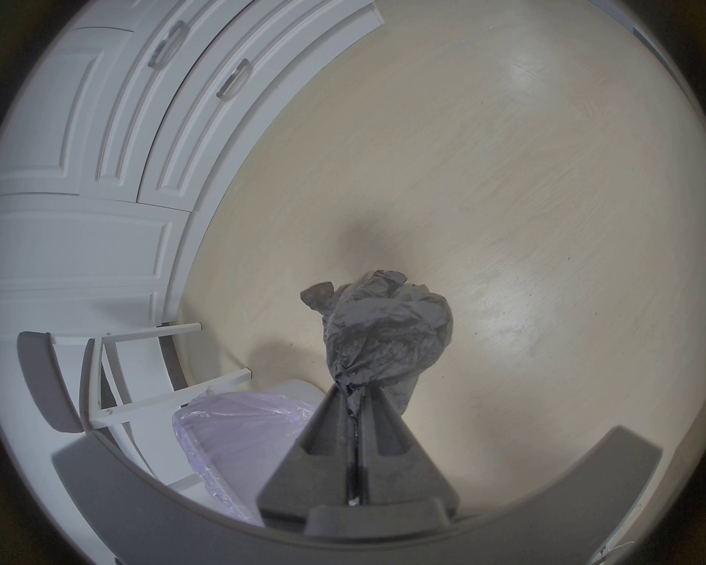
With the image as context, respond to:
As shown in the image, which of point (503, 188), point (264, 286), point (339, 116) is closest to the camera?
point (503, 188)

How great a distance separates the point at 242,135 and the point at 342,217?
414 mm

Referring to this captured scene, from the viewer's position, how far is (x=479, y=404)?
213mm

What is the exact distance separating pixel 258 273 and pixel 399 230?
335 millimetres

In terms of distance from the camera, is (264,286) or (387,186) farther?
(264,286)

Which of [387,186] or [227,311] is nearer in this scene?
[387,186]

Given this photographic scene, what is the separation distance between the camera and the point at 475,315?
222mm

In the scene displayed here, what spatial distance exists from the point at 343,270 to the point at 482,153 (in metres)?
0.28

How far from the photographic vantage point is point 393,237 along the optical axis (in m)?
0.27

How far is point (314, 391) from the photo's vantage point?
33.7 centimetres

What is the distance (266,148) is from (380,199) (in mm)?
386

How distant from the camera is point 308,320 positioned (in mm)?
353

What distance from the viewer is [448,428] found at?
232mm

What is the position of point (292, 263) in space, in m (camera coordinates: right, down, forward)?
(-0.119, -0.038, 0.369)

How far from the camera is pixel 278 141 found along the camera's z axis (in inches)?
15.54

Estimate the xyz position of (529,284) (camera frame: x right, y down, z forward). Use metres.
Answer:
(0.223, 0.002, 0.188)

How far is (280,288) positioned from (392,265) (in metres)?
0.24

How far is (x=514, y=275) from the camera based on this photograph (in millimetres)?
198

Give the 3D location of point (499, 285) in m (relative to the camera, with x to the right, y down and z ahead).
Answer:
(0.188, 0.004, 0.207)

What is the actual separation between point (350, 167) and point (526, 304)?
339 mm

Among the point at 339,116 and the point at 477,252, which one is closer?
the point at 477,252

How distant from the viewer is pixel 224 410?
0.18 metres

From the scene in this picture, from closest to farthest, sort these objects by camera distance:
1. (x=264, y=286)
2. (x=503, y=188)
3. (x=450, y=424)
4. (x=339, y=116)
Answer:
1. (x=503, y=188)
2. (x=450, y=424)
3. (x=339, y=116)
4. (x=264, y=286)
